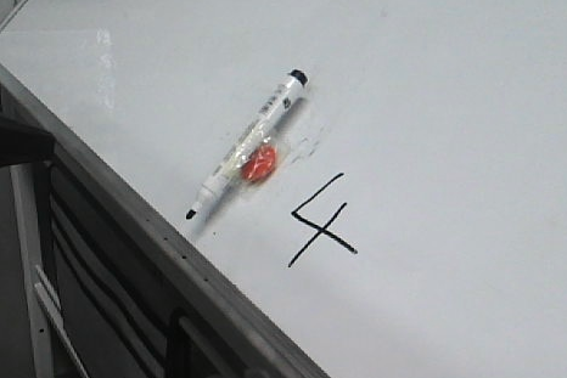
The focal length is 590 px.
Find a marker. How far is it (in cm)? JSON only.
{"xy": [290, 90], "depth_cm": 43.9}
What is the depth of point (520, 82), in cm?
33.3
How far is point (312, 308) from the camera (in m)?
0.34
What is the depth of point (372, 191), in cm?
35.7
